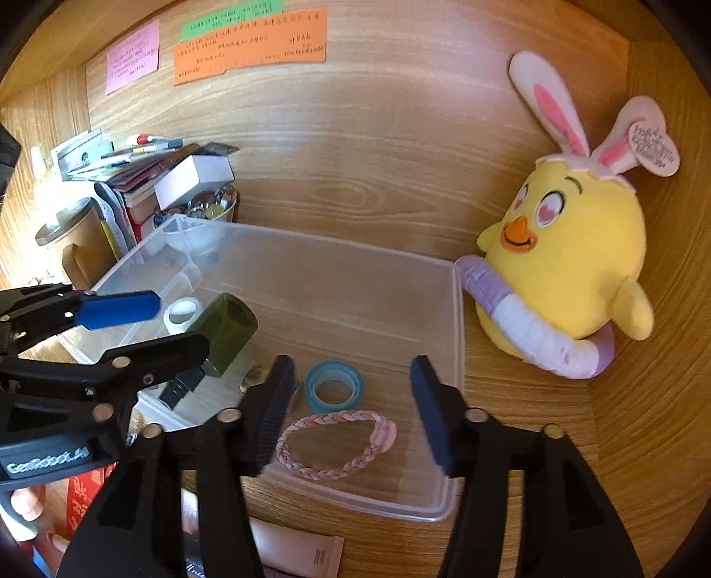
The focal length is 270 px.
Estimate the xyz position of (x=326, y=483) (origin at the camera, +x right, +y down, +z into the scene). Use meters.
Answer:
(-0.014, 0.116, 0.141)

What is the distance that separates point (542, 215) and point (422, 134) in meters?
0.14

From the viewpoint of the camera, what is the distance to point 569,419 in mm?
165

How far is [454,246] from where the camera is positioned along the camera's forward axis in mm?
302

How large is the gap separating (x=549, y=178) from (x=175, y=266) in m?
0.34

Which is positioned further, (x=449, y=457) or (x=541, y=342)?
(x=541, y=342)

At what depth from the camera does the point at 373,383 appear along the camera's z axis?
19.7 cm

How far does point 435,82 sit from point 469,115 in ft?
0.15

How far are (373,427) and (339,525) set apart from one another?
7.3 centimetres

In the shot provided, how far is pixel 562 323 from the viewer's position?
0.14 metres

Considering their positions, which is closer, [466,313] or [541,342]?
[541,342]

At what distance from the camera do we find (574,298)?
0.13 meters

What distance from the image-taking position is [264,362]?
20.4 centimetres

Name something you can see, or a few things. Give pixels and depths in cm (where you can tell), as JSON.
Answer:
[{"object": "wooden desk", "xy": [557, 396], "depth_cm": 18.2}, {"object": "clear plastic bin", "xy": [458, 320]}]

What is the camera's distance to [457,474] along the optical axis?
0.205 feet

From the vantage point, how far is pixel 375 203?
11.52 inches

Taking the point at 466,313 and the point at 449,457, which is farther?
the point at 466,313

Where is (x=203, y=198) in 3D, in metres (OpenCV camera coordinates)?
(-0.171, -0.113, 0.274)
